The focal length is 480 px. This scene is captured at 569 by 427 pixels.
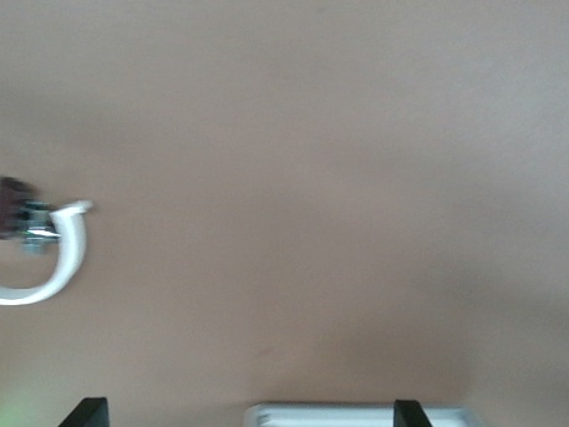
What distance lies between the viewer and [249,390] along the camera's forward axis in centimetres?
59.8

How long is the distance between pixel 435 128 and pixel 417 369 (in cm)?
30.0

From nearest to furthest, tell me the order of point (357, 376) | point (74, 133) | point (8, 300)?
point (74, 133), point (8, 300), point (357, 376)

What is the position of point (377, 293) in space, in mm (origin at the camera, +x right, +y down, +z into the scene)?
(108, 93, 558)

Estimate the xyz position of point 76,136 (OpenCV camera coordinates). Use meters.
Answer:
(-0.208, -0.077, 0.486)

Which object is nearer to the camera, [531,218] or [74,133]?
[74,133]

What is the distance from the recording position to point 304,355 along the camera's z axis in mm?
583

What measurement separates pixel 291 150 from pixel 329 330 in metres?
0.22

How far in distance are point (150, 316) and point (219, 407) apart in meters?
0.16

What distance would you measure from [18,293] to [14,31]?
0.28 meters

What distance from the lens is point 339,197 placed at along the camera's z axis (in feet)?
1.70

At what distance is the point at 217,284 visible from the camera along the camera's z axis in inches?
21.53

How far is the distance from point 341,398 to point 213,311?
0.21m

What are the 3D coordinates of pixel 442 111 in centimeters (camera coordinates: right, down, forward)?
(15.8, -10.2, 49.0)

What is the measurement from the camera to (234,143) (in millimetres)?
494

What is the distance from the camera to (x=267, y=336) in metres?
0.57

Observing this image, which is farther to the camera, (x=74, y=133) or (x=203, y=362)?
(x=203, y=362)

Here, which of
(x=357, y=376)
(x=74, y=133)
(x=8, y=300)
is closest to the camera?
(x=74, y=133)

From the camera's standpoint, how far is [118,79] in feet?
1.54

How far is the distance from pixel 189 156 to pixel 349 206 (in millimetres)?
175

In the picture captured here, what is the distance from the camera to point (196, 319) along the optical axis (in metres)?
0.56

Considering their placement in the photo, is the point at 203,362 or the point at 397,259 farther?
the point at 203,362

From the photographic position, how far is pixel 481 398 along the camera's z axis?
617 mm
